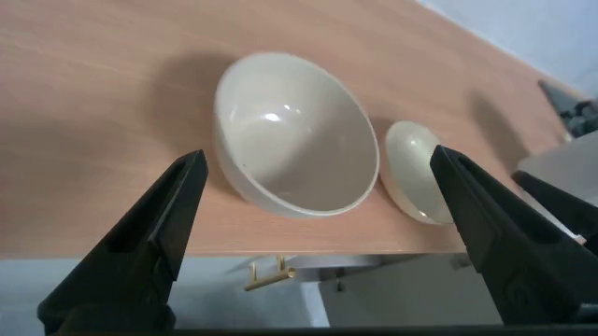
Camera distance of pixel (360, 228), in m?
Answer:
0.318
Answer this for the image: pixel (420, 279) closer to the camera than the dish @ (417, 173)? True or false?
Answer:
false
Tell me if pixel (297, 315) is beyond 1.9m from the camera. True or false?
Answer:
false
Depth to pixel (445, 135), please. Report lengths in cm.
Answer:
50.2
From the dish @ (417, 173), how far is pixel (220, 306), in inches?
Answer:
31.4
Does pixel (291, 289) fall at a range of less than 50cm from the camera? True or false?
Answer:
false
